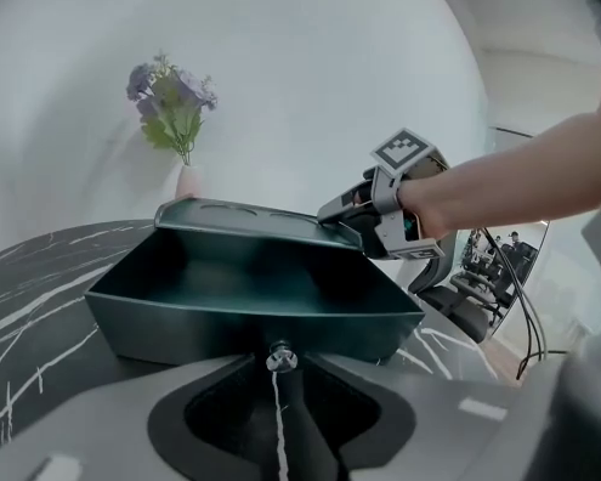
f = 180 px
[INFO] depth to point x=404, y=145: 20.9 cm
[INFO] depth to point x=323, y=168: 56.6 cm
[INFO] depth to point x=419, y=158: 19.0 cm
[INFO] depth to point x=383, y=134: 64.1 cm
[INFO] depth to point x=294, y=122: 46.8 cm
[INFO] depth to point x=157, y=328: 9.5 cm
